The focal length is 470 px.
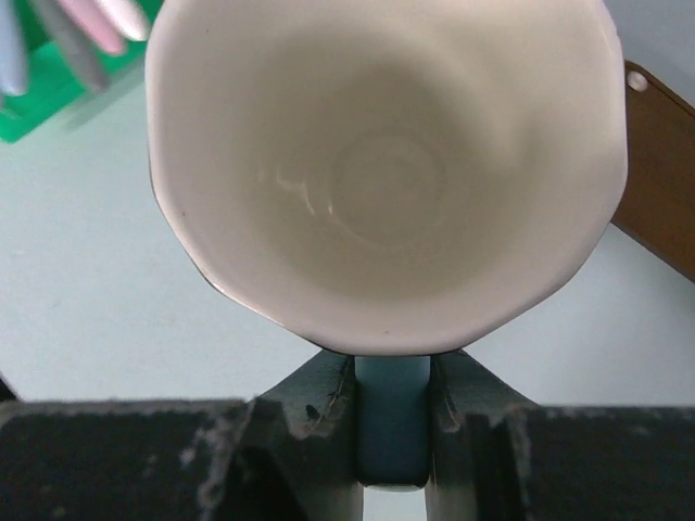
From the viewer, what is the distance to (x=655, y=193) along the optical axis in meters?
0.302

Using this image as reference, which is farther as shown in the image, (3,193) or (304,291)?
(3,193)

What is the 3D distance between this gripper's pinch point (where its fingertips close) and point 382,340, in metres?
0.069

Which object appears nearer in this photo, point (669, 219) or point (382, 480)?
point (382, 480)

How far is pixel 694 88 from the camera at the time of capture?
33.1cm

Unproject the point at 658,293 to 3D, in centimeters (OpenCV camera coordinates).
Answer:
(23.5, 2.5, 32.9)

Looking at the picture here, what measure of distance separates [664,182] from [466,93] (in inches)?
10.64

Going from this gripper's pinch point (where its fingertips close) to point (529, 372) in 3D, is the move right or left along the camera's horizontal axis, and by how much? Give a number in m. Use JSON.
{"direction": "right", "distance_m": 0.117}

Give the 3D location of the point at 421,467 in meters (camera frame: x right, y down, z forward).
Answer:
(0.015, 0.041, 0.092)

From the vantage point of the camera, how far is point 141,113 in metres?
0.312

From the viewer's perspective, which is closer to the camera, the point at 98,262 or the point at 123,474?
the point at 123,474

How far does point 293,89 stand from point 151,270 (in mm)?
241

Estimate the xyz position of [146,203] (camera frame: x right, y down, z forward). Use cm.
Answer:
(-12.8, -3.6, 31.2)

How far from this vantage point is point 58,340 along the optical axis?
310 millimetres

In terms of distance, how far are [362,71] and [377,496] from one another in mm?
297

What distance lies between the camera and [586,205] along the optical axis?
77 millimetres

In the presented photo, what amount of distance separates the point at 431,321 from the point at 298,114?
6.0 cm

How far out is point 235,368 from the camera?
0.315 meters

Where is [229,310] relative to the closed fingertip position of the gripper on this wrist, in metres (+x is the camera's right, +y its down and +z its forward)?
(-0.091, 0.015, 0.167)

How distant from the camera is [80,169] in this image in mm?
310

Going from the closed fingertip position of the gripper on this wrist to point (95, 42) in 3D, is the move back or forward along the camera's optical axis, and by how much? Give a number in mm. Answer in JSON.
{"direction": "forward", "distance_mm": 112}

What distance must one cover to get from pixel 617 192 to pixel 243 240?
0.225 feet

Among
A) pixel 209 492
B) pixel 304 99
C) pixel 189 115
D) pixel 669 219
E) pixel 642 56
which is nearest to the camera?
pixel 209 492

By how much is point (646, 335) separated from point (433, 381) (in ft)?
1.050

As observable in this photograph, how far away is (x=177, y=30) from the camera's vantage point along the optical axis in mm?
81

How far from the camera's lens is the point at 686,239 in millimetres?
304

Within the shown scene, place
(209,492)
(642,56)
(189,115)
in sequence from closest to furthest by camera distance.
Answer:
(209,492)
(189,115)
(642,56)
